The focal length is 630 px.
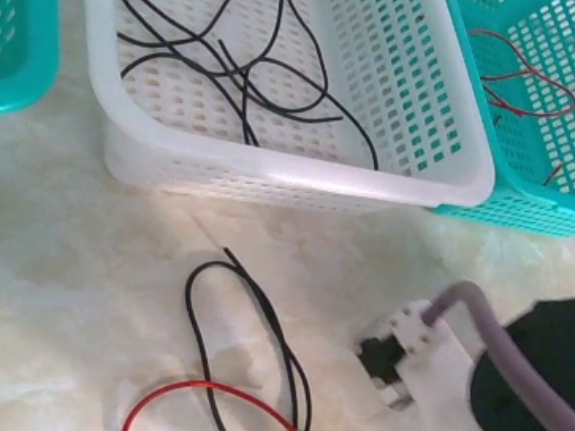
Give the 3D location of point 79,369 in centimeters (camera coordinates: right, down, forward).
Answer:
(-10.6, 7.9, 32.1)

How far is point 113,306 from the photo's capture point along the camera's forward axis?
34.5 cm

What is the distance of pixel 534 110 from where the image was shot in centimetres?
67.5

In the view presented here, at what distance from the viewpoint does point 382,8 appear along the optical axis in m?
0.504

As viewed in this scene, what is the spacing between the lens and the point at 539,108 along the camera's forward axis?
67.2 centimetres

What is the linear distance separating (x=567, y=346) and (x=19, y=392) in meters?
0.249

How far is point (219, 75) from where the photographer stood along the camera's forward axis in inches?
17.62

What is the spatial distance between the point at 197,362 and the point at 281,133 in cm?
18.4

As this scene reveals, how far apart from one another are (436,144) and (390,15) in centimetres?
12.5

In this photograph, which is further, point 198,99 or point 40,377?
point 198,99

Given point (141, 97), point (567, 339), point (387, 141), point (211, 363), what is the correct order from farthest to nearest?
1. point (387, 141)
2. point (141, 97)
3. point (211, 363)
4. point (567, 339)

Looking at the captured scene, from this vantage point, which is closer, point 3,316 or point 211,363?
point 3,316

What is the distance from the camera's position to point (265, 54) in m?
0.468

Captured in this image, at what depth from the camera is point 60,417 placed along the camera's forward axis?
1.003 feet

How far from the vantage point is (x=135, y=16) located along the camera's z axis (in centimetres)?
43.5

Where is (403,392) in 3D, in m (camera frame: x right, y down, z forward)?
(0.052, 0.079, 0.274)

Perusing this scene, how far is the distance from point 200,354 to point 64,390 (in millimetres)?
76
